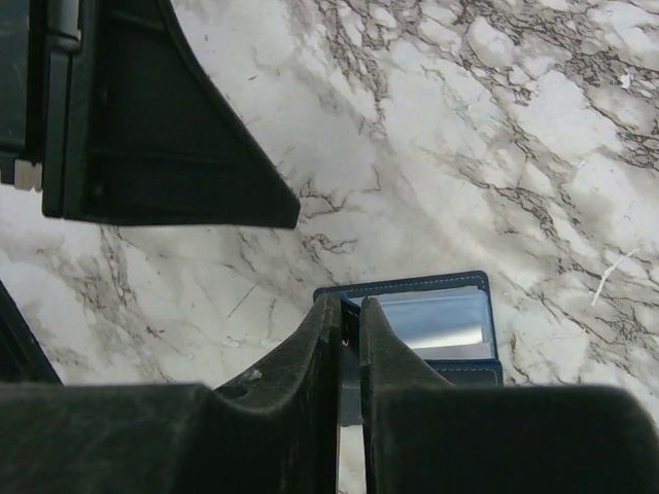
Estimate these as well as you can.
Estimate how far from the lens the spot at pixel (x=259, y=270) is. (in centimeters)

29.4cm from the camera.

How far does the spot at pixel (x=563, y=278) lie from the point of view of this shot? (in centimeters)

Somewhere near 23.8cm.

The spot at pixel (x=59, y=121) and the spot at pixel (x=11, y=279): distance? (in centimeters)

~28.1cm

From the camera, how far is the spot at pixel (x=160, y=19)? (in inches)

I'd estimate 5.3in.

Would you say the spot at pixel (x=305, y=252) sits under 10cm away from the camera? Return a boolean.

false

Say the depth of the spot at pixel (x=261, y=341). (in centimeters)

About 28.5cm from the camera.

